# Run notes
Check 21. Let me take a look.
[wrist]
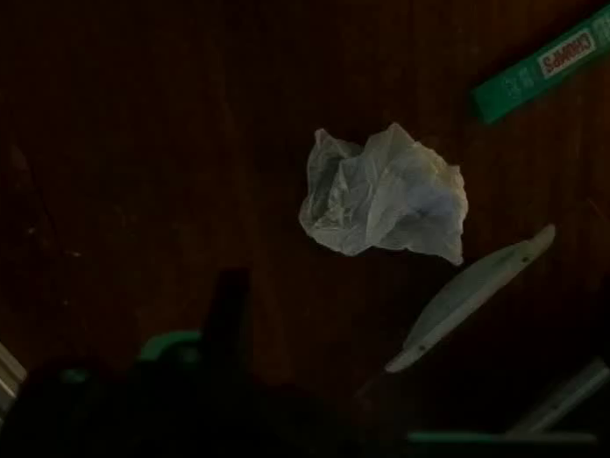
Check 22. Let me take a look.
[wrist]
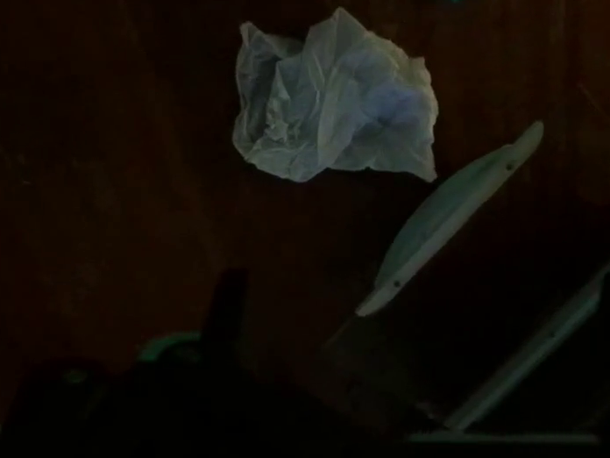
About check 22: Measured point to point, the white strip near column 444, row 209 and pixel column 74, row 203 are 27 cm apart.
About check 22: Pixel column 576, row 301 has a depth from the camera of 54 cm.
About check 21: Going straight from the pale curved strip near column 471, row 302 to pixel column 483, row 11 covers 25 cm.
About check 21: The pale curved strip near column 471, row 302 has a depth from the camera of 57 cm.
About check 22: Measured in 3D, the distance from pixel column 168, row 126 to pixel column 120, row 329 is 17 cm.
